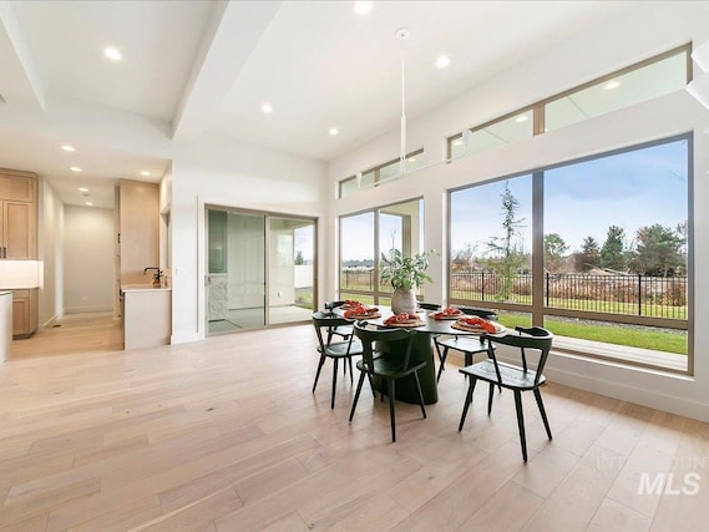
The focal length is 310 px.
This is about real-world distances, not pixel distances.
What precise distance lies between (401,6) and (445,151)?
212 cm

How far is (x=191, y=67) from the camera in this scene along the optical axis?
3.63 metres

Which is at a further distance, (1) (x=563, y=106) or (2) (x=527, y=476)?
(1) (x=563, y=106)

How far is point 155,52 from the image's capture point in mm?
3344

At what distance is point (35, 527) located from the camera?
149 centimetres

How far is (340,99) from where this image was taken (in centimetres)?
440

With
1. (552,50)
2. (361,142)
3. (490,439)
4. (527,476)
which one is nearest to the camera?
(527,476)

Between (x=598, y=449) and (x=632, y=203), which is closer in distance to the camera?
(x=598, y=449)

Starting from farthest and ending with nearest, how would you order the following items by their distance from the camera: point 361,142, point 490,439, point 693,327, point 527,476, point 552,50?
point 361,142 → point 552,50 → point 693,327 → point 490,439 → point 527,476

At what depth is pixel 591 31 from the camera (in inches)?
124

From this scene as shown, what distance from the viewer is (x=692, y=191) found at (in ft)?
8.82

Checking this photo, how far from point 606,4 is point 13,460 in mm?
5934

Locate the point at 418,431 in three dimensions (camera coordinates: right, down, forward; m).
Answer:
(0.49, 1.28, 2.37)

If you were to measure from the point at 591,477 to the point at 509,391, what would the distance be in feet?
4.04

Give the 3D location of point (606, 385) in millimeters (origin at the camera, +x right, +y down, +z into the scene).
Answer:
(2487, 1184, 3057)

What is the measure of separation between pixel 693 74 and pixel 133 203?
27.3ft

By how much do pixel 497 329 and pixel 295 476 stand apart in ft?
5.83

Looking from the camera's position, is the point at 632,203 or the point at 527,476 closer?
the point at 527,476

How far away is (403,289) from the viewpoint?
3068mm

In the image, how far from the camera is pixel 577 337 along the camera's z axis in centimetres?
357

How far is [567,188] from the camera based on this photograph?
3530 mm

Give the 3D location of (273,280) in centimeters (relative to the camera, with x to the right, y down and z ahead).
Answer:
(-168, 31, 632)

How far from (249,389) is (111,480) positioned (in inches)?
55.4
